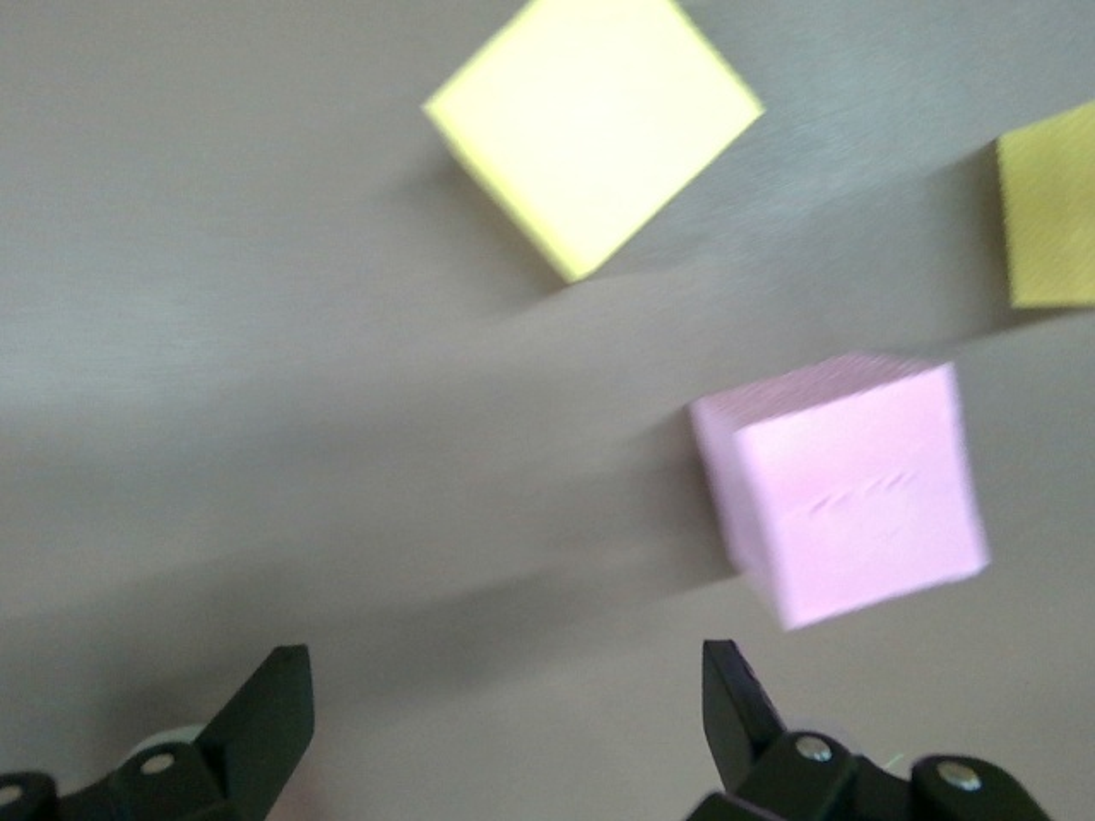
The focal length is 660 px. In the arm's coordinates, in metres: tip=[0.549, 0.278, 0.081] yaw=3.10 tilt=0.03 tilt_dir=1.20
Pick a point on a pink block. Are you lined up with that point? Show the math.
Pink block: at (839, 471)
Going straight down, the gripper lands at: (522, 540)
Offset right in the image ≈ 0.092 m
Offset up in the image ≈ 0.039 m
Image right, in the arm's axes = (cos(yaw), sin(yaw)) = (cos(3.10), sin(3.10)) = (-0.999, 0.042)
Image up, in the arm's axes = (-sin(yaw), cos(yaw)) = (-0.042, -0.999)
Move = offset right * image right + offset up * image up = 0.092 * (-0.999, 0.042) + 0.039 * (-0.042, -0.999) = (-0.094, -0.035) m
New position = tip + move = (0.549, 0.278) + (-0.094, -0.035) = (0.455, 0.243) m
Distance to move = sqrt((-0.094)^2 + (-0.035)^2) = 0.100 m
Lined up (within 0.02 m)? 0.100 >= 0.02, so no
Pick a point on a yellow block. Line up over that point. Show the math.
Yellow block: at (591, 110)
Going straight down, the gripper lands at: (522, 540)
Offset right in the image ≈ 0.022 m
Offset up in the image ≈ 0.135 m
Image right, in the arm's axes = (cos(yaw), sin(yaw)) = (cos(3.10), sin(3.10)) = (-0.999, 0.042)
Image up, in the arm's axes = (-sin(yaw), cos(yaw)) = (-0.042, -0.999)
Move = offset right * image right + offset up * image up = 0.022 * (-0.999, 0.042) + 0.135 * (-0.042, -0.999) = (-0.028, -0.134) m
New position = tip + move = (0.549, 0.278) + (-0.028, -0.134) = (0.521, 0.144) m
Distance to move = sqrt((-0.028)^2 + (-0.134)^2) = 0.137 m
Lined up before moving (within 0.02 m)? 0.137 >= 0.02, so no
